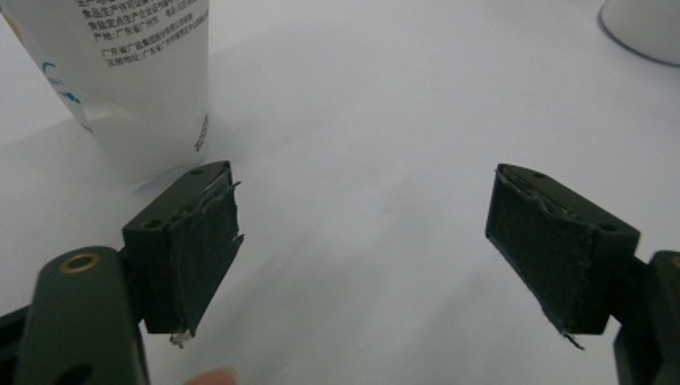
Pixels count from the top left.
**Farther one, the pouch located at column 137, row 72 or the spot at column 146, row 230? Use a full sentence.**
As for the pouch located at column 137, row 72 and the spot at column 146, row 230, the farther away is the pouch located at column 137, row 72.

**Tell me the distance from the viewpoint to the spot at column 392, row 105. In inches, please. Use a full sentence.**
In camera coordinates, the spot at column 392, row 105 has a depth of 7.1 inches.

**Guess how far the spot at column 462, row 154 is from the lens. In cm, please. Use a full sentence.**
In camera coordinates, the spot at column 462, row 154 has a depth of 16.7 centimetres.

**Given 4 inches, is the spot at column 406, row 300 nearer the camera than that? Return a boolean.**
false

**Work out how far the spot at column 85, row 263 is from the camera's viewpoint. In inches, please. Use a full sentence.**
The spot at column 85, row 263 is at a depth of 2.6 inches.

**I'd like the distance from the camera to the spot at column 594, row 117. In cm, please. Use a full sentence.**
The distance between the lens and the spot at column 594, row 117 is 19.0 centimetres.

